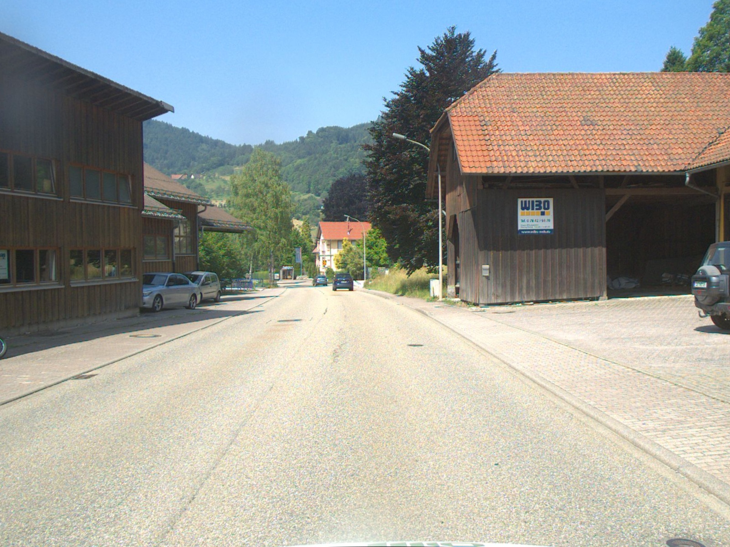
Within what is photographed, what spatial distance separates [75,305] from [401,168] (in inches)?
894

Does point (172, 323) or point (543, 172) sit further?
point (543, 172)

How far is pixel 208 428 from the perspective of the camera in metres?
7.25

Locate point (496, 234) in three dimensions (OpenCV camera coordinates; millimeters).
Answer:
(4794, -1378, 26746)

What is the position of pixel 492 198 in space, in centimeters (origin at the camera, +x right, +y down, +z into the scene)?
(464, -259, 2667)

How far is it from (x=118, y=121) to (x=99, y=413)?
18087mm

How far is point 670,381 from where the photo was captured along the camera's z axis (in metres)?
9.21

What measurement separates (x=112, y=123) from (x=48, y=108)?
3.53m

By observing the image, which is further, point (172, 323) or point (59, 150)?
point (172, 323)

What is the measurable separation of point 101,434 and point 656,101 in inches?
1066

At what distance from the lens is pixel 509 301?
26.9 m

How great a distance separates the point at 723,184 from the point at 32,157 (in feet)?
75.6

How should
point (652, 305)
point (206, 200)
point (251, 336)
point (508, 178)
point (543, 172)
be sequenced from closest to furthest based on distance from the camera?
1. point (251, 336)
2. point (652, 305)
3. point (543, 172)
4. point (508, 178)
5. point (206, 200)

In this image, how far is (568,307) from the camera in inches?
976

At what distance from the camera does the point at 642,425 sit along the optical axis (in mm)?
7136

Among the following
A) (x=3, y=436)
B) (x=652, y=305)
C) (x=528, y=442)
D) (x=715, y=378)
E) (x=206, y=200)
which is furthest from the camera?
(x=206, y=200)

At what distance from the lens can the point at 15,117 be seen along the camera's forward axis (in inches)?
766

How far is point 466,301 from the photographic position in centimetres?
3016

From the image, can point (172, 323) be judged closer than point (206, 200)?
Yes

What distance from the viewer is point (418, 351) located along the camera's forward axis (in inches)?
556

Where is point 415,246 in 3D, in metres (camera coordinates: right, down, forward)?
(2.82, -1.44, 41.20)

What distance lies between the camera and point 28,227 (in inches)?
790

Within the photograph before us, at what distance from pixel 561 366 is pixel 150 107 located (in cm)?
1868
